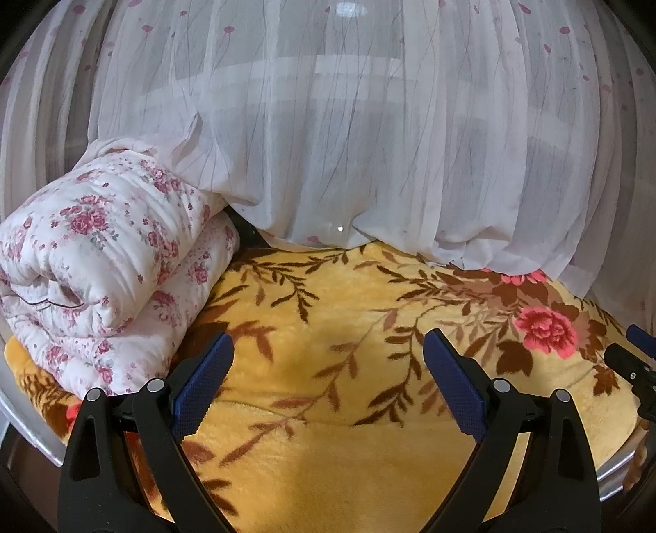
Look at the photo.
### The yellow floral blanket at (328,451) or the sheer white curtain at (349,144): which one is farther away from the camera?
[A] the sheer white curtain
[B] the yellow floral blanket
A

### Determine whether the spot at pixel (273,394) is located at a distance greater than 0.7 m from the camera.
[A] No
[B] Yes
A

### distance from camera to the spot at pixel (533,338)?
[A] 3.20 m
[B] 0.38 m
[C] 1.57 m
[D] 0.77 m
B

